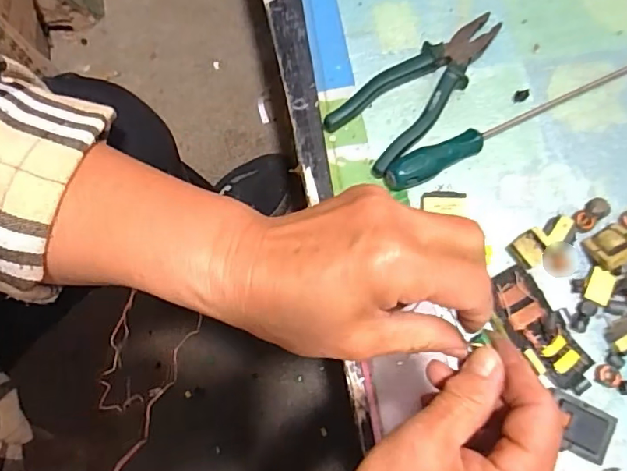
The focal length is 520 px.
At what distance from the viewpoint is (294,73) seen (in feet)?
1.76

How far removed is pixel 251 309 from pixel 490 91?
0.39 m

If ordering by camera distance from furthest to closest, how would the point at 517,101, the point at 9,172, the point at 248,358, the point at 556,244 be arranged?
the point at 248,358 > the point at 517,101 > the point at 556,244 > the point at 9,172

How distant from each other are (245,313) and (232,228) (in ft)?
0.13

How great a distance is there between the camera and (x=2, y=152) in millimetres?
246

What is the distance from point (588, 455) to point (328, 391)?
379 mm

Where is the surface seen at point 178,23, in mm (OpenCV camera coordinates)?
(-227, -359, 885)

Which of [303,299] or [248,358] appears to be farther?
[248,358]

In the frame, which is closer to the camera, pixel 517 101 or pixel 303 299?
pixel 303 299

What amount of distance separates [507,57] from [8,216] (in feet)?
1.52

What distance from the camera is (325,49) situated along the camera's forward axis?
53.1 cm

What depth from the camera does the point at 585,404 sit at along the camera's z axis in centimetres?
41.5

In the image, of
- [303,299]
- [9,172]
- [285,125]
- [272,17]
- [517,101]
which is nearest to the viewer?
[303,299]

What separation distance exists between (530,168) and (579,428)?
0.763ft

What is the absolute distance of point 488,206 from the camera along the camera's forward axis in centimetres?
47.8

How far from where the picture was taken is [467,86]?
50.6cm

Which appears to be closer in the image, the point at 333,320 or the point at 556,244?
the point at 333,320

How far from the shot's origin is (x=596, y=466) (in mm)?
415

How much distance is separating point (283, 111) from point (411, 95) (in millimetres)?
350

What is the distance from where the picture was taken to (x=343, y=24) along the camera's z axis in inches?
20.95

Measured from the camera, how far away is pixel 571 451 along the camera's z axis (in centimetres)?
41.9

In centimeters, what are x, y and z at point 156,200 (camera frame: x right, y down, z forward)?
(-7.6, -1.7, 25.4)

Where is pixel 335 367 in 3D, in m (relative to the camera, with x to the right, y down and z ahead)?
(0.031, 0.187, 0.729)
